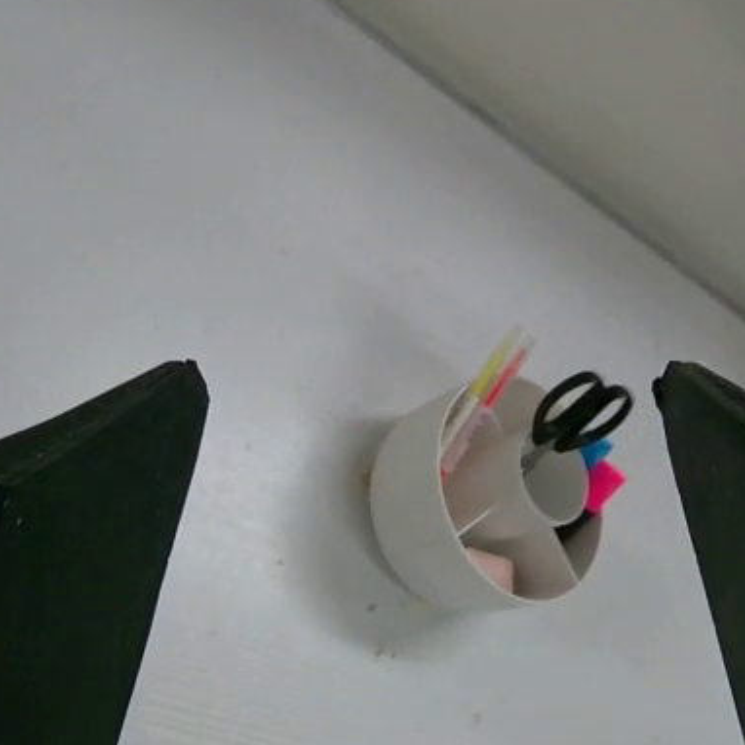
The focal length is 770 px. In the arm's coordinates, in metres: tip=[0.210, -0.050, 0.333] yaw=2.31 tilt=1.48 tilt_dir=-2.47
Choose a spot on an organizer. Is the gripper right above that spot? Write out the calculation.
Organizer: pixel (492, 508)
Where the gripper would land: (15, 611)
Error right in the picture ≈ 0.229 m
Error up in the picture ≈ 0.074 m
Picture right, in the arm's axes = (cos(yaw), sin(yaw)) = (cos(2.31), sin(2.31)) = (-0.674, 0.739)
Picture up, in the arm's axes = (-sin(yaw), cos(yaw)) = (-0.739, -0.674)
Move = error right × picture right + error up × picture up = 0.229 × (-0.674, 0.739) + 0.074 × (-0.739, -0.674) = (-0.209, 0.119) m
New position = tip + move = (0.210, -0.050) + (-0.209, 0.119) = (0.001, 0.069) m
Distance to move = √((-0.209)² + 0.119²) = 0.241 m
Lined up (within 0.02 m)? 0.241 ≥ 0.02, so no
